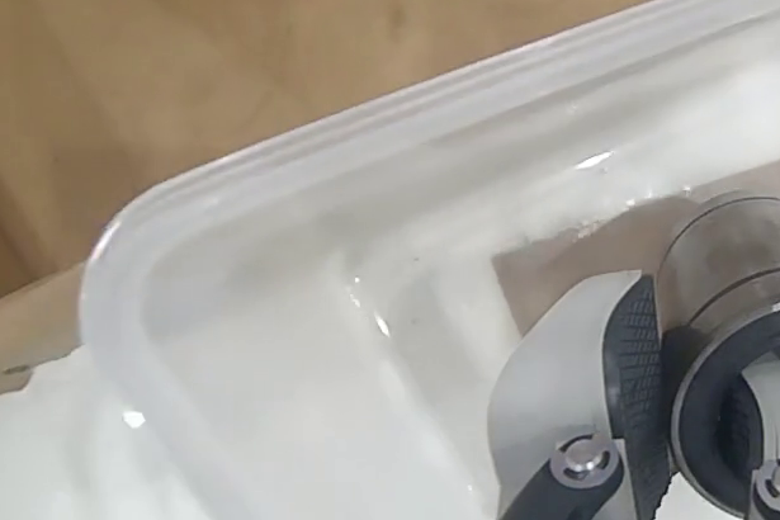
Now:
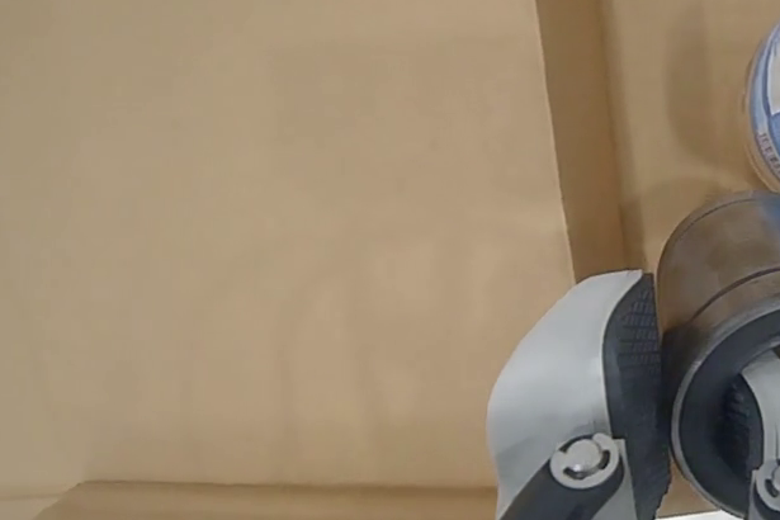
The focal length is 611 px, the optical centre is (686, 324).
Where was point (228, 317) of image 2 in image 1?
out of view
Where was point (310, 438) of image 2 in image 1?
out of view
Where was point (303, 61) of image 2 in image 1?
out of view
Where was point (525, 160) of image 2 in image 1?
out of view
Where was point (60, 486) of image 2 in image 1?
out of view
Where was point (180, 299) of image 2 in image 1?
out of view
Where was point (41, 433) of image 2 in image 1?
out of view
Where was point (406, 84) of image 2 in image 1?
out of view
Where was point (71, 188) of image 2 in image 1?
out of view
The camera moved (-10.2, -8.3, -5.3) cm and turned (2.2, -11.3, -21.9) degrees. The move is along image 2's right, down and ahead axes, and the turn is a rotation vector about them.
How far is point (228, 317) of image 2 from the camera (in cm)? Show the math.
In image 1: out of view, so can't triangulate
Depth: about 17.7 cm
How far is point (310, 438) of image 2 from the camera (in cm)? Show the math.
In image 1: out of view, so can't triangulate
Depth: about 18.0 cm
